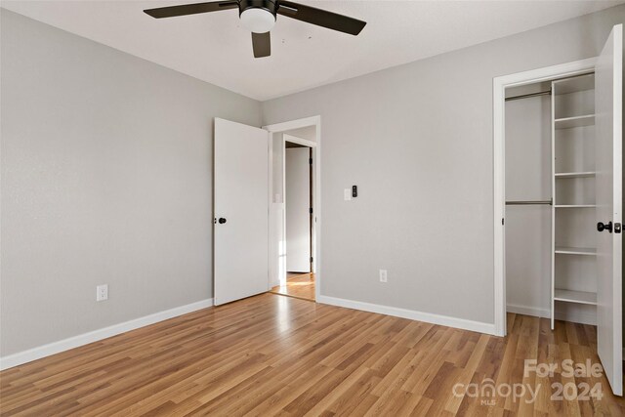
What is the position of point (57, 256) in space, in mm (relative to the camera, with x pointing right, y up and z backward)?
(-1988, -373, -2592)

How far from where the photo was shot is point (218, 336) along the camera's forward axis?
9.49ft

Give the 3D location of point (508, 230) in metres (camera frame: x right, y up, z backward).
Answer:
(2.10, -0.24, -3.56)

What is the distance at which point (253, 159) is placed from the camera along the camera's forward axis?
13.8ft

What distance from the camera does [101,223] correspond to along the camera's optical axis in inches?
112

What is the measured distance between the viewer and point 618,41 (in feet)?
6.13

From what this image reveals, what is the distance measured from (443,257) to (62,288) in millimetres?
3250

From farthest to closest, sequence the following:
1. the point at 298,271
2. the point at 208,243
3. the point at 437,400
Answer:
the point at 298,271 → the point at 208,243 → the point at 437,400

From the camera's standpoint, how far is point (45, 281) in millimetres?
2529

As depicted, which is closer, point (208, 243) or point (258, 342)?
point (258, 342)

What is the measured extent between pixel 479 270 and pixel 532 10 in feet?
6.79

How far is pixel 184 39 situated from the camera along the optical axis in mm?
2824

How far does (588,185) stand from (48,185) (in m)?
4.63

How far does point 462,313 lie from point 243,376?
201cm

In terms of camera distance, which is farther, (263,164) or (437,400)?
(263,164)

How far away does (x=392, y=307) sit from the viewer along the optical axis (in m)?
3.43

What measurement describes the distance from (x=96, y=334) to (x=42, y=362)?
1.37 ft

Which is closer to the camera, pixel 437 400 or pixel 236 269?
pixel 437 400

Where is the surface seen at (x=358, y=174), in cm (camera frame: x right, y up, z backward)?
(51, 38, -366)

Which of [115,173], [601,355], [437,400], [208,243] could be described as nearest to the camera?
[437,400]

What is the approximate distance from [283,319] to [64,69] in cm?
286

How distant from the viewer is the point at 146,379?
2172 mm

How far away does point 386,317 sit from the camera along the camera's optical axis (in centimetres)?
336
